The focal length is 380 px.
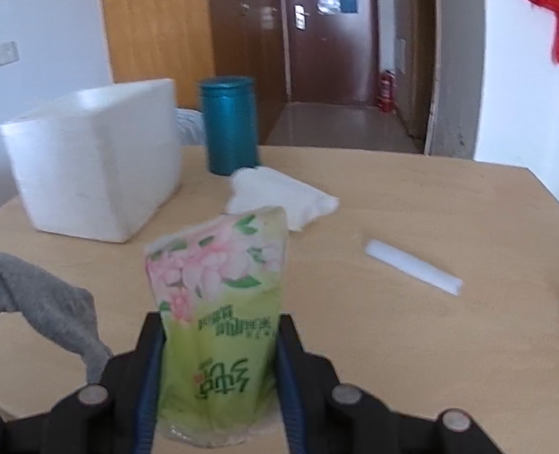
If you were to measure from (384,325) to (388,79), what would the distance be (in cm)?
391.2

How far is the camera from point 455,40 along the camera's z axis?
171.9 centimetres

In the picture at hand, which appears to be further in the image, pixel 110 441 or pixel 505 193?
pixel 505 193

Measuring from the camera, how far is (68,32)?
135.9 centimetres

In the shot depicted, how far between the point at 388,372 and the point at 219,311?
0.203 m

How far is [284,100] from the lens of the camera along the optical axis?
387.5cm

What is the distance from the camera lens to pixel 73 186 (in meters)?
0.382

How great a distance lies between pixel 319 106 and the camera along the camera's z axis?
3999mm

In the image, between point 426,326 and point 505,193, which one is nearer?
point 426,326

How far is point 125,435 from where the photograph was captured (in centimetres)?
6.5

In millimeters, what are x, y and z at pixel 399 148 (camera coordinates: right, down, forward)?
(977, -617, 2865)

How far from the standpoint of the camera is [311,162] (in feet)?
2.035

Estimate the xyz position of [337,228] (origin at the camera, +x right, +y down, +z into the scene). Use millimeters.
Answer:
(68, 1, 439)

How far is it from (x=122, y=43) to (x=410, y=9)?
2.321 meters

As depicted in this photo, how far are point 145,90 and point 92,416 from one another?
42.3cm

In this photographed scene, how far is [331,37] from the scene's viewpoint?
3721mm

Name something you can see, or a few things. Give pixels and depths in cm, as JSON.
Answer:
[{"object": "white foam box", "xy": [95, 173], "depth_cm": 36.5}, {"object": "white foam strip", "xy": [411, 268], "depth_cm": 36.5}]
